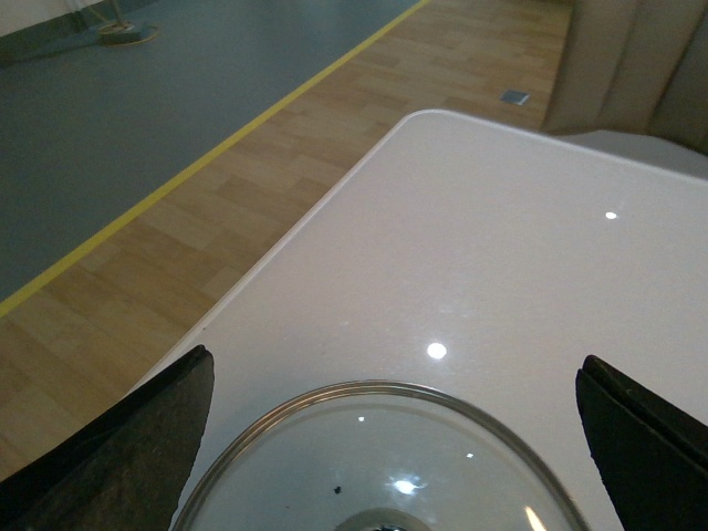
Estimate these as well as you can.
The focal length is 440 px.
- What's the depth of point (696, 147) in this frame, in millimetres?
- Point (696, 147) sits about 972 mm away.
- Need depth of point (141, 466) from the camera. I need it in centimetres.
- It's about 7.2 cm away.
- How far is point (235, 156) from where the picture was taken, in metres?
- About 1.847 m.
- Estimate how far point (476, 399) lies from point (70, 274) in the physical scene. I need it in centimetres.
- Roughly 145.7 cm in a straight line.
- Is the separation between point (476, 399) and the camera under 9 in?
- no
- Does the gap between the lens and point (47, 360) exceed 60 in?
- no
